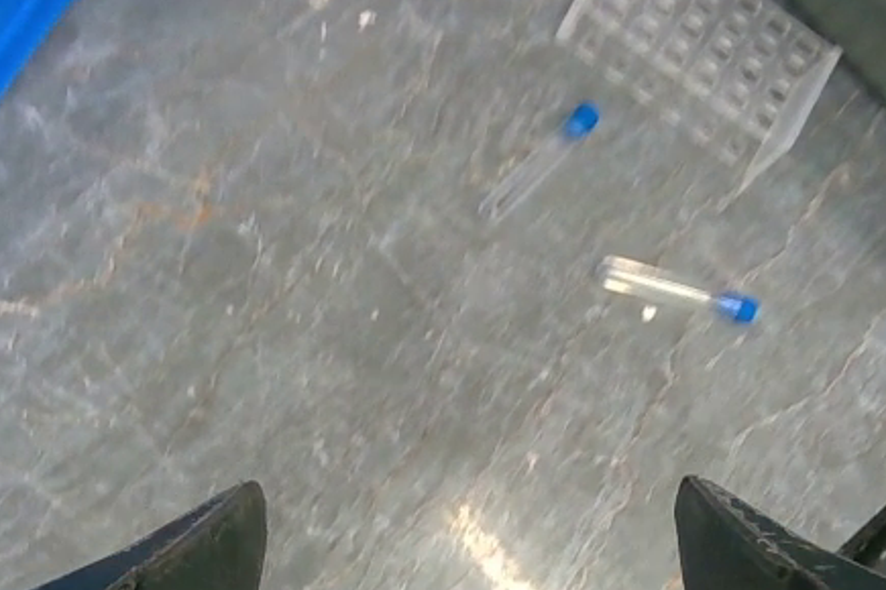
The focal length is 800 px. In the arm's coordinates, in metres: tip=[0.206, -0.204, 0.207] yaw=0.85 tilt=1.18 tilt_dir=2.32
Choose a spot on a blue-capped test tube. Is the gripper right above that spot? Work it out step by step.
Blue-capped test tube: pixel (524, 178)
Spot straight below the gripper: (362, 573)
Error right in the picture ≈ 0.071 m
Error up in the picture ≈ 0.192 m
Picture right, in the arm's axes = (cos(yaw), sin(yaw)) = (cos(0.85), sin(0.85)) = (0.660, 0.751)
Picture up, in the arm's axes = (-sin(yaw), cos(yaw)) = (-0.751, 0.660)
Move = error right × picture right + error up × picture up = 0.071 × (0.660, 0.751) + 0.192 × (-0.751, 0.660) = (-0.097, 0.180) m
Target = tip + move = (0.206, -0.204) + (-0.097, 0.180) = (0.109, -0.024) m
Length of the move = √((-0.097)² + 0.180²) = 0.204 m
Lined up (within 0.02 m)? 0.204 ≥ 0.02, so no
